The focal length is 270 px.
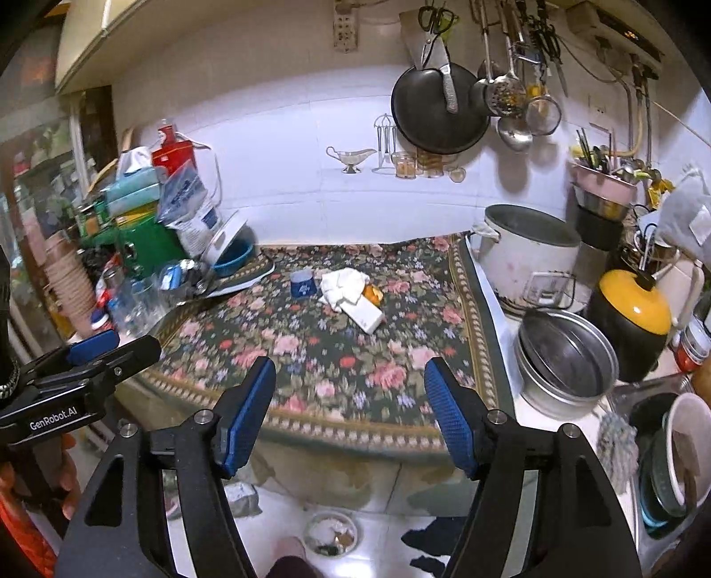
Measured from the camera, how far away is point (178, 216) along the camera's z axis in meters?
0.615

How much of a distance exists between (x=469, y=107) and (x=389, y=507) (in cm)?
112.6

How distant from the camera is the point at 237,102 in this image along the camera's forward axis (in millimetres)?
593

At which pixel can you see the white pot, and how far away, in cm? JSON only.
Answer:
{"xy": [529, 258], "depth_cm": 44.0}

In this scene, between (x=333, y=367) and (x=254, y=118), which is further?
(x=254, y=118)

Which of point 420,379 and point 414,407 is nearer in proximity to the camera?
point 414,407

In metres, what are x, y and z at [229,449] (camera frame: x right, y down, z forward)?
(-0.034, 0.045, 0.064)

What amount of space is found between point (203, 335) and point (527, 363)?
632 mm

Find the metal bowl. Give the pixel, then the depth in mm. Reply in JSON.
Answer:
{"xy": [565, 361], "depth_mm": 364}

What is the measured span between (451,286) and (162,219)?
2.506ft

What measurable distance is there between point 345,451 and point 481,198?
0.667 m

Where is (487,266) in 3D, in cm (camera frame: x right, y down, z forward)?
(30.9, -6.1, 54.3)

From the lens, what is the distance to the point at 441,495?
1.654 ft

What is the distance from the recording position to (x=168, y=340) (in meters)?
0.523

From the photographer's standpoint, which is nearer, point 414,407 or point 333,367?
point 414,407

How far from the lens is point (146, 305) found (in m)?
0.510

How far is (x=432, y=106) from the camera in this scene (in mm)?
471

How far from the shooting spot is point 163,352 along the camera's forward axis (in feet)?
1.647

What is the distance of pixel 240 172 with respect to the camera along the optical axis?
72.2 centimetres
